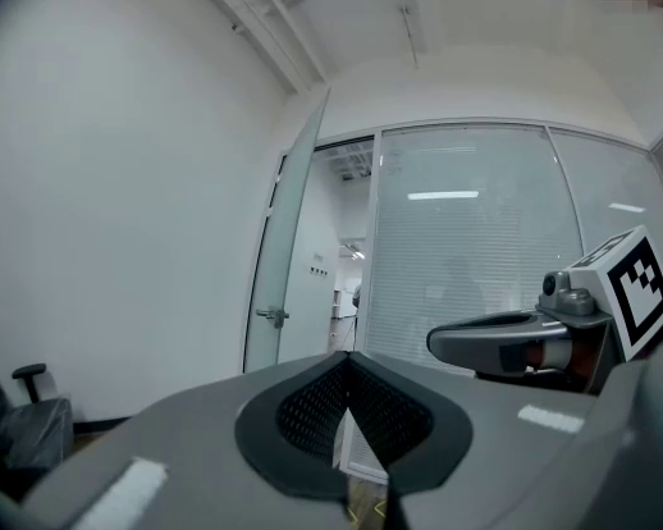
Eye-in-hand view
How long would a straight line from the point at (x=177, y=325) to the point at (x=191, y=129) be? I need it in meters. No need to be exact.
About 1.34 meters.
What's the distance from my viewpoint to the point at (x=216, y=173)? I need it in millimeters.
About 1278 millimeters from the camera.
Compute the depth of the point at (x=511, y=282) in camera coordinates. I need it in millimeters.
Close to 704 millimeters.
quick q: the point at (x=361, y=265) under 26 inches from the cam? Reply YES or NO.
NO
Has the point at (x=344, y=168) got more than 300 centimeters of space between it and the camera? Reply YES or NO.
NO
